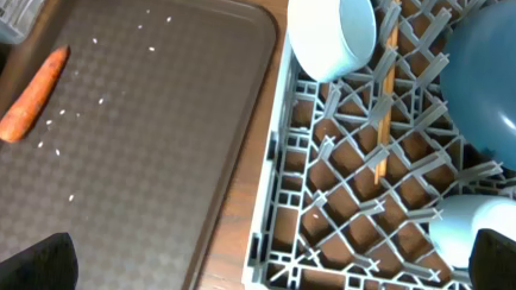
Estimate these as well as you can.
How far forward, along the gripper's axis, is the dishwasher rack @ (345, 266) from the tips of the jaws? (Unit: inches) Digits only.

9.6

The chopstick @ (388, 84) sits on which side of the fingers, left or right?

right

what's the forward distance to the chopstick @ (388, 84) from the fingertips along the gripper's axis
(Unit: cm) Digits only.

36.0

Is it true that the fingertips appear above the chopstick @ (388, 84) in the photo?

no

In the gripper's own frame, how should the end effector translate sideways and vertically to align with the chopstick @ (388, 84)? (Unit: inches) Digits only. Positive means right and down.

(5.2, 3.0)

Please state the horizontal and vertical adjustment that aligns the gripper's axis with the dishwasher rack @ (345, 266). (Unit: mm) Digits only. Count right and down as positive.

(75, 243)

